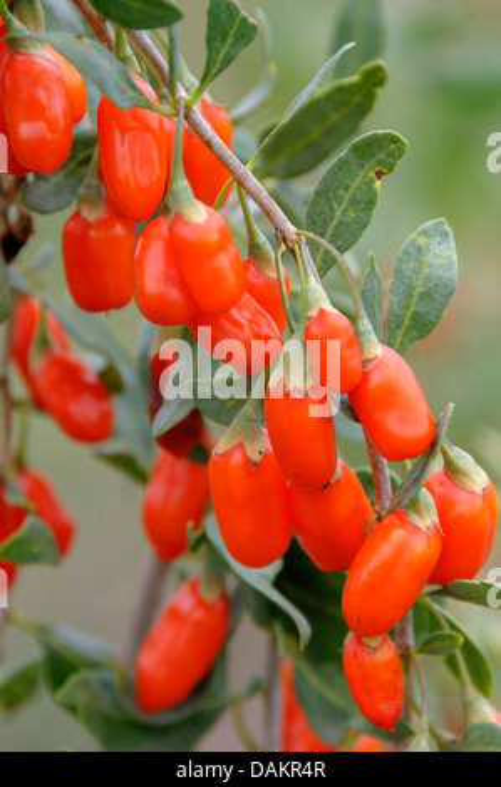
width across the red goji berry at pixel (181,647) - 10 mm
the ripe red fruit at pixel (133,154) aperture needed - 8 mm
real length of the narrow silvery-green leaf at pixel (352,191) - 18 mm
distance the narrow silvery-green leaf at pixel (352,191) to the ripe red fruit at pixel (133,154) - 28 mm
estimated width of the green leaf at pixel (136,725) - 12 mm
